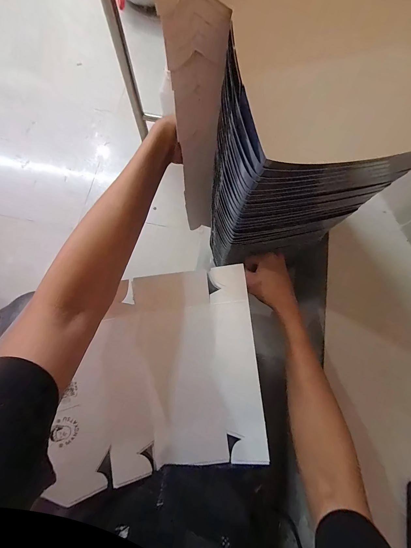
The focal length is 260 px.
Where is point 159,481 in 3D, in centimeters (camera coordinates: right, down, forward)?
(-6.4, 29.5, 36.2)

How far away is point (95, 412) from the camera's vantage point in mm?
352

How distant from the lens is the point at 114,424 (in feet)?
1.194

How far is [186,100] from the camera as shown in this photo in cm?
26.4

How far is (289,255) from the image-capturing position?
500 mm

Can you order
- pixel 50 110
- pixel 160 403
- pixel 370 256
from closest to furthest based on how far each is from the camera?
pixel 160 403, pixel 370 256, pixel 50 110

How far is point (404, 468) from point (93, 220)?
564mm

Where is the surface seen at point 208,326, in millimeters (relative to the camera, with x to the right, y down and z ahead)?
(4, 80, 392)

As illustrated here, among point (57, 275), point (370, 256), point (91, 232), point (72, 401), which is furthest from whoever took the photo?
point (370, 256)

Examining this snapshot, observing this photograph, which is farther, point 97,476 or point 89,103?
point 89,103

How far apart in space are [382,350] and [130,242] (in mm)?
468

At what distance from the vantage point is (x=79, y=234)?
26.5 cm

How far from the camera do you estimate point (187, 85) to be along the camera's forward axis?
247 mm

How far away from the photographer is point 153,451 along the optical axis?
14.70 inches

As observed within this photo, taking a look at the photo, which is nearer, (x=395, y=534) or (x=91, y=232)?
(x=91, y=232)

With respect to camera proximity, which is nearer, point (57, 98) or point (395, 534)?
point (395, 534)

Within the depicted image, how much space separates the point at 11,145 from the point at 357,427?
1.530 meters

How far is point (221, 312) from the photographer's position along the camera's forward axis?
387 mm

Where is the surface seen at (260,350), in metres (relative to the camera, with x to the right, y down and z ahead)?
(0.132, 0.182, 0.612)

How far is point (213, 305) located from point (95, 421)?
229 mm

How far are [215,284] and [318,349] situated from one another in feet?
0.729

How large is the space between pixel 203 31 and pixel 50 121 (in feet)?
4.251

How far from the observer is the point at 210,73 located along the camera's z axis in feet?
0.790
